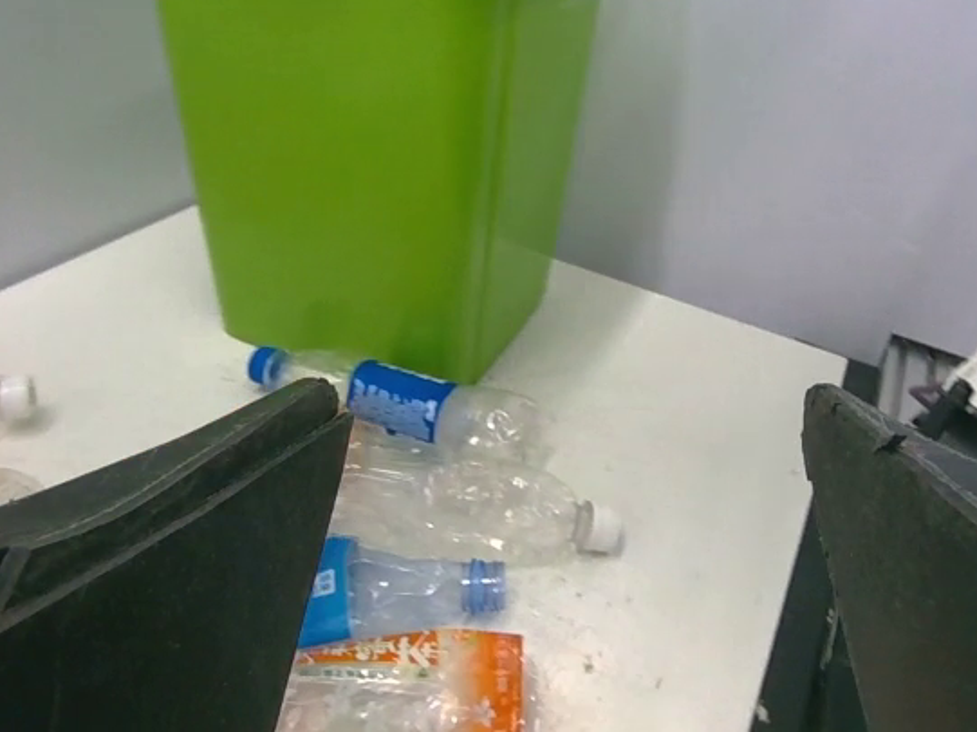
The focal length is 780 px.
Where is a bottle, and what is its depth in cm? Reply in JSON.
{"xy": [474, 420], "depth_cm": 55.1}
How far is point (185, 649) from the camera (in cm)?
9.2
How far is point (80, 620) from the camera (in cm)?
7.4
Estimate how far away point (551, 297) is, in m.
0.795
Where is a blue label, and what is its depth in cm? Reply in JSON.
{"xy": [394, 396], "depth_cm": 55.8}
